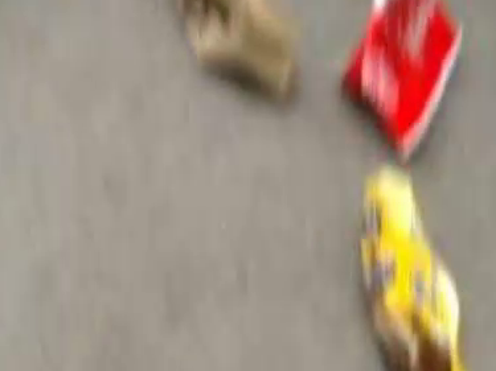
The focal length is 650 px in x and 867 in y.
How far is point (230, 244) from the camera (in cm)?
42.8
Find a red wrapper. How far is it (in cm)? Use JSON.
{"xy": [402, 64], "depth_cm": 53.8}
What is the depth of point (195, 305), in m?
0.396
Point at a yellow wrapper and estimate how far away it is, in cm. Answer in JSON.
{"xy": [397, 259], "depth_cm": 42.3}
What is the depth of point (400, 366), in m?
0.385
